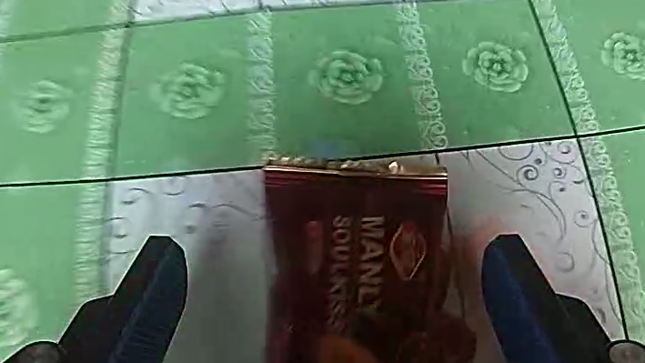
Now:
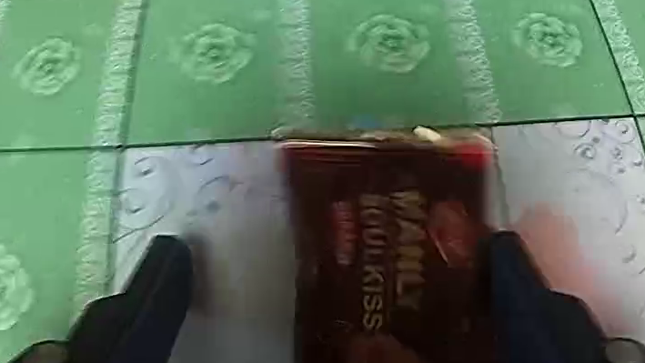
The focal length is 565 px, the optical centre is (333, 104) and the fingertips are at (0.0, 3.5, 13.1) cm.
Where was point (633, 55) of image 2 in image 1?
[579, 78]
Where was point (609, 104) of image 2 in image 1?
[552, 126]
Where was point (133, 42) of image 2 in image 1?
[116, 82]
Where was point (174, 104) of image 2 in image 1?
[154, 139]
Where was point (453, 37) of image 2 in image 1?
[406, 69]
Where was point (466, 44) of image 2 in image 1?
[417, 74]
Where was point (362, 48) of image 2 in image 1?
[321, 83]
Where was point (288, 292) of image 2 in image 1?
[260, 303]
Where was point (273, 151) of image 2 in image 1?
[244, 179]
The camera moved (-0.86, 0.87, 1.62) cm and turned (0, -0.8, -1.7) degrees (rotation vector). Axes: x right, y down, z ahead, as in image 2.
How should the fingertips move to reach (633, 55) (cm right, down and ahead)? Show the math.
Same point in image 1: (579, 78)
Lens distortion: too large to triangulate
Depth ≈ 15.2 cm
Right of the camera ≈ 9.0 cm
Down from the camera ≈ -1.5 cm
From the fingertips = (right, down, depth) - fingertips = (9.0, -1.5, 15.2) - (0.0, 3.5, 13.1) = (9.0, -5.0, 2.1) cm
Between the fingers? no
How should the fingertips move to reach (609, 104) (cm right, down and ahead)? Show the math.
Same point in image 1: (552, 126)
Lens distortion: too large to triangulate
Depth ≈ 14.3 cm
Right of the camera ≈ 7.6 cm
Down from the camera ≈ 0.0 cm
From the fingertips = (right, down, depth) - fingertips = (7.6, 0.0, 14.3) - (0.0, 3.5, 13.1) = (7.6, -3.5, 1.2) cm
Between the fingers? no
